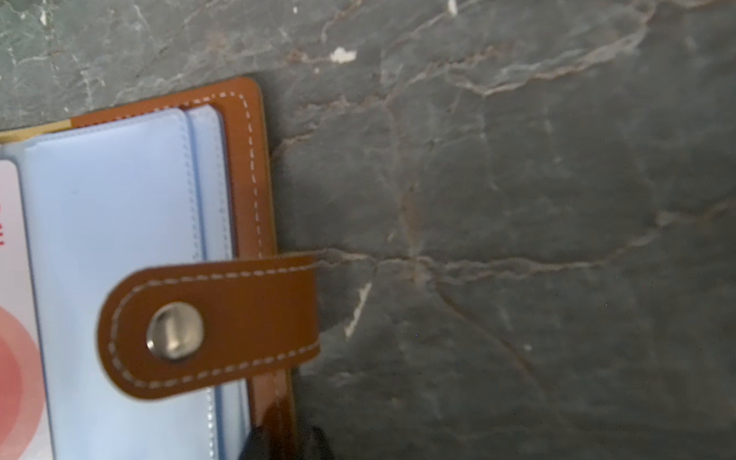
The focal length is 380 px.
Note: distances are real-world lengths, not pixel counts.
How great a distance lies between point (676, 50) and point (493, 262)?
54 millimetres

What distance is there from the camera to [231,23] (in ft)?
0.313

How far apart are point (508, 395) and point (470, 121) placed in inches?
2.36

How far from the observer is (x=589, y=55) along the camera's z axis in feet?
0.309

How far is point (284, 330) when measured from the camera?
0.076m

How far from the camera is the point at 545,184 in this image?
0.095 m

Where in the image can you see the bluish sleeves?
[122, 272]

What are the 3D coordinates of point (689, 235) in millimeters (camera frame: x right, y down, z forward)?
(64, 1, 94)

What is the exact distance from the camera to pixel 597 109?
3.71 inches

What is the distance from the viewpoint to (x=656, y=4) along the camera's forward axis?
9.4cm

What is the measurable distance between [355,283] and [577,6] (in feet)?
0.247

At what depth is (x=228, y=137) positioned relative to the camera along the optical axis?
0.288 feet

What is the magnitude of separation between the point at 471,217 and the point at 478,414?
0.043 m

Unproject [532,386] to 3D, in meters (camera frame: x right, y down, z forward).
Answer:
(0.036, 0.033, 0.095)

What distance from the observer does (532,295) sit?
9.5cm
